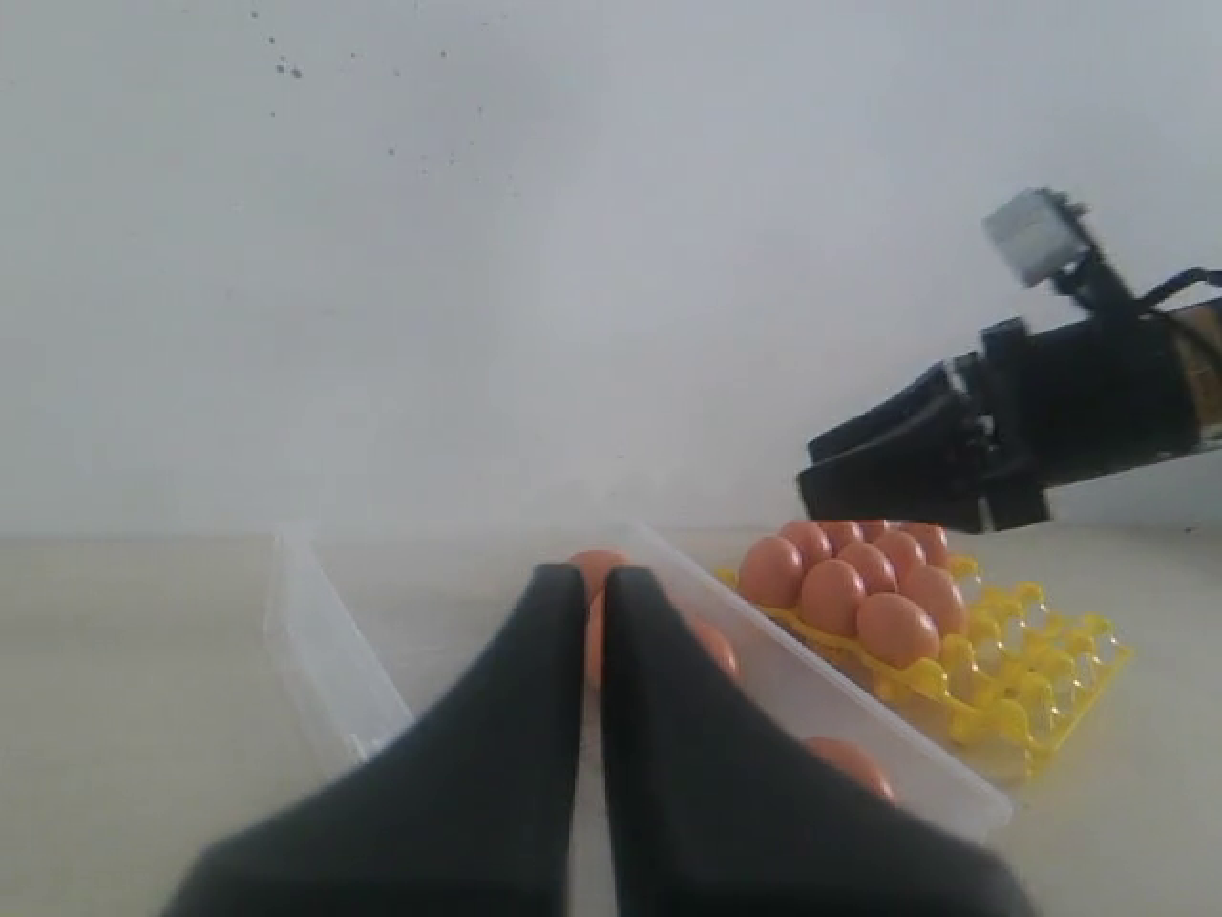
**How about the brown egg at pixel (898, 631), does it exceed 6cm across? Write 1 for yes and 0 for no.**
0

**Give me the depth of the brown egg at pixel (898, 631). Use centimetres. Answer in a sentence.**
The distance from the camera to the brown egg at pixel (898, 631) is 59.5cm.

